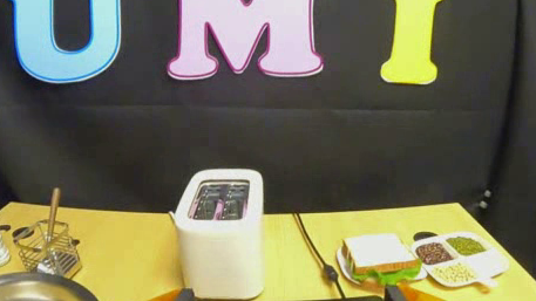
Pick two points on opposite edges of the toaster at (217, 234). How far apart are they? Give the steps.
Actual span ≈ 12.3 cm
Endpoints: (177, 235), (263, 233)
Apparent span = √((263 - 177)² + (235 - 233)²) = 86 px
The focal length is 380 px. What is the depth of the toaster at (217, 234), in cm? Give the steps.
Distance from the camera = focal length × actual span / apparent span = 380 × 12.3 / 86 = 54.3 cm
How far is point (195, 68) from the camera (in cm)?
87.1
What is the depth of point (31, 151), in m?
0.833
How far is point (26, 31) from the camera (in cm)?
74.7
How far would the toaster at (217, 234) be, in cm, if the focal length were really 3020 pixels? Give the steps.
Distance from the camera = focal length × actual span / apparent span = 3020 × 12.3 / 86 = 431.9 cm
